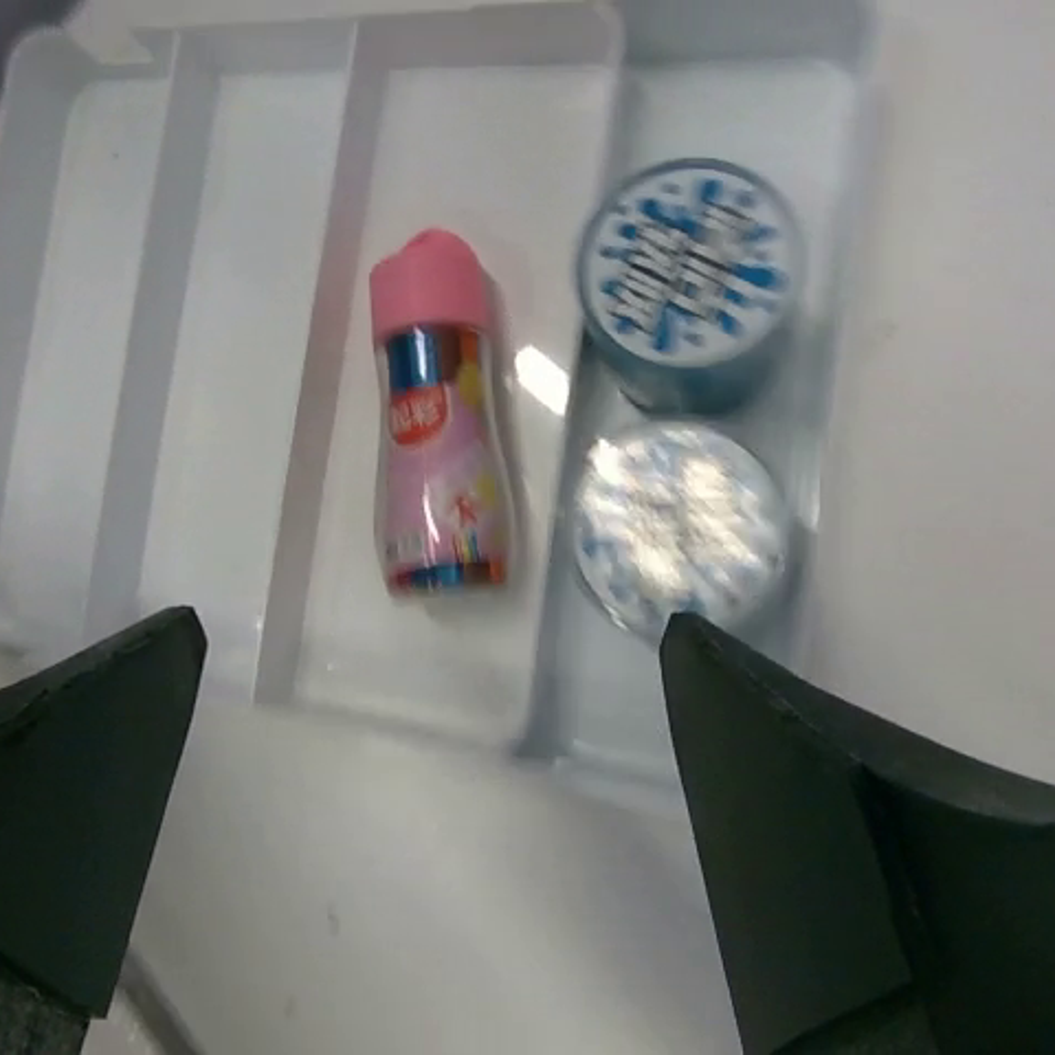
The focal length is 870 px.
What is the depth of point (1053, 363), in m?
0.284
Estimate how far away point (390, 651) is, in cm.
33.6
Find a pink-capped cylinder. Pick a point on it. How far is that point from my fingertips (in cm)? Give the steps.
Where the fingertips would meet: at (427, 632), depth: about 14.9 cm
Pink-capped cylinder: at (445, 522), depth: about 28.6 cm
Forward = object depth - fingertip depth = 28.6 - 14.9 = 13.7 cm
Right of the fingertips: about 0.0 cm
Down from the fingertips: about -1.9 cm
Straight-line distance = sqrt(forward^2 + right^2 + down^2) = sqrt(13.7^2 + 0.0^2 + (-1.9)^2) = 13.8 cm
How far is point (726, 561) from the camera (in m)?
0.238
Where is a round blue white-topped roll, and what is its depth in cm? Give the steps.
Pixel: (693, 251)
Edges: (579, 285), (801, 285)
Size in pixels = 801 - 579 = 222 px
Real size: about 6.2 cm
Distance from the camera = focal length * real size / size in pixels = 870 * 6.2 / 222 = 24.3 cm
